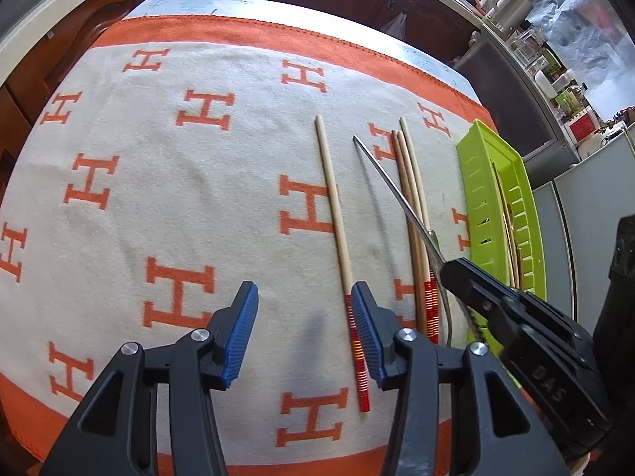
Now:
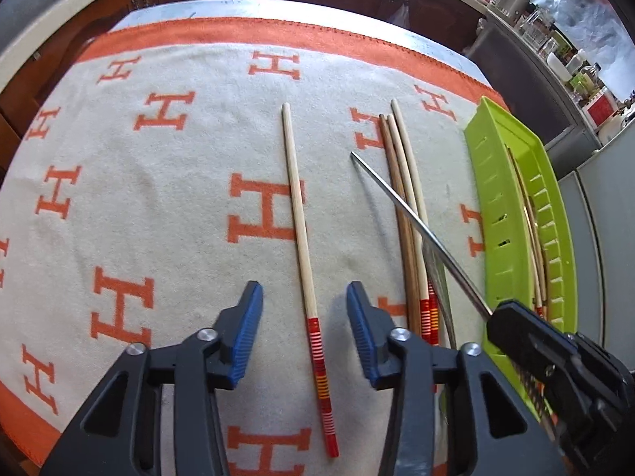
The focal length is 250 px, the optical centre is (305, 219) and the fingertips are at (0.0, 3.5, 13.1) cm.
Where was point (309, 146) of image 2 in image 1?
[339, 155]
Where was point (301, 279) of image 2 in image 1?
[340, 263]
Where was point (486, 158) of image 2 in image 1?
[475, 171]
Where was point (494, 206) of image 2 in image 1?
[479, 211]
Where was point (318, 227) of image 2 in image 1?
[351, 223]
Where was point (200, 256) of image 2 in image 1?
[257, 245]
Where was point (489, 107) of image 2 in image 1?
[480, 128]
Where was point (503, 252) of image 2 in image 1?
[485, 248]
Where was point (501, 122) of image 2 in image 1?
[489, 140]
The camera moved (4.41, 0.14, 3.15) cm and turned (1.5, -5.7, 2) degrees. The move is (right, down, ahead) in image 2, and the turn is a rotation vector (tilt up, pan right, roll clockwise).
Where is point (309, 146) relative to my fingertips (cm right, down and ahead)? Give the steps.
Same point in image 1: (339, 155)
Lens distortion: small
Without the rotation = (339, 155) rotated by (-1.5, 5.7, -2) degrees = (362, 159)
Disparity in x = 362 - 309 = 53 px
Pixels from centre = 362 - 305 = 57 px
Depth = (focal length * move right - pixels from centre * move ahead) / disparity = (250 * 4.41 - 57 * 3.15) / 53 = (1102.5 - 179.55) / 53 = 922.95 / 53 = 17.4 cm
Right of the camera: about 0.3 cm
Down from the camera: about -5.3 cm
From the fingertips = (right, down, depth) - fingertips = (0.3, -5.3, 17.4) - (0.0, 3.5, 13.1) = (0.3, -8.8, 4.3) cm
Is that point where the fingertips would close? no
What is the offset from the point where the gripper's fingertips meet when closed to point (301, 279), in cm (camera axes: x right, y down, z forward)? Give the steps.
Same point in image 1: (340, 263)
Lens distortion: small
Without the rotation = (340, 263) rotated by (-1.5, 5.7, -2) degrees = (368, 269)
Disparity in x = 368 - 301 = 67 px
Pixels from centre = 368 - 305 = 63 px
Depth = (focal length * move right - pixels from centre * move ahead) / disparity = (250 * 4.41 - 63 * 3.15) / 67 = (1102.5 - 198.45) / 67 = 904.05 / 67 = 13.5 cm
Right of the camera = (x - centre x) * depth / focal length = (301 - 305) * 13.5 / 250 = -0.2 cm
Down from the camera = (y - centre y) * depth / focal length = (279 - 219) * 13.5 / 250 = 3.2 cm
From the fingertips = (right, down, depth) - fingertips = (-0.2, 3.2, 13.5) - (0.0, 3.5, 13.1) = (-0.2, -0.3, 0.4) cm
Is that point where the fingertips would close? yes
